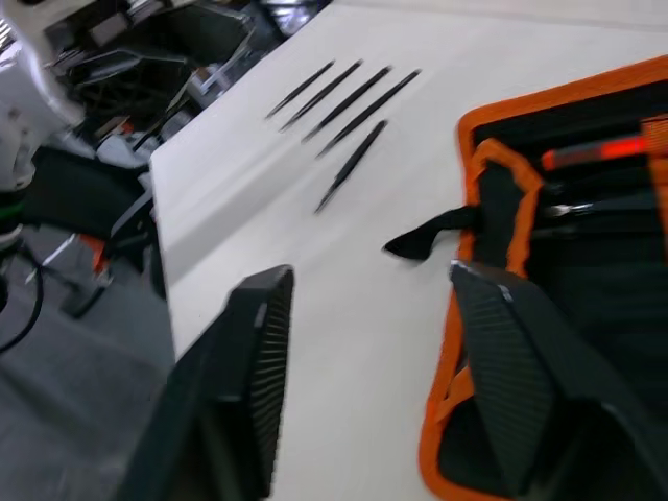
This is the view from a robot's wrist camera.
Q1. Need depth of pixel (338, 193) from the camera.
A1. Maybe 32.8cm.

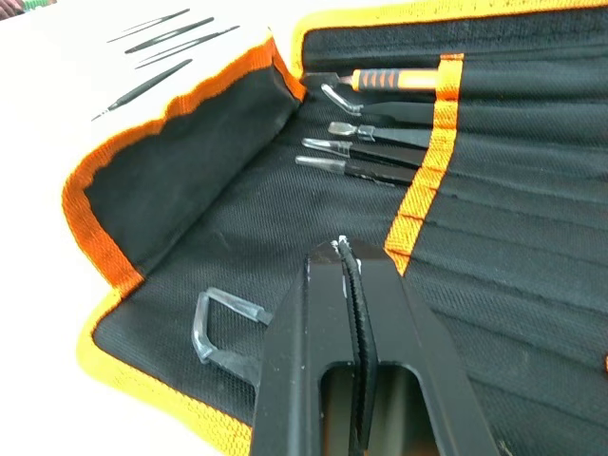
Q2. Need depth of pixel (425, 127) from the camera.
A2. Maybe 16.6cm.

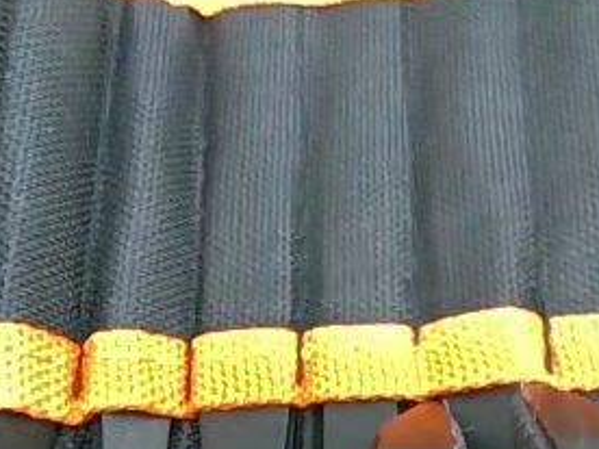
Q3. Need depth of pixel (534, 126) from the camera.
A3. Maybe 11.0cm.

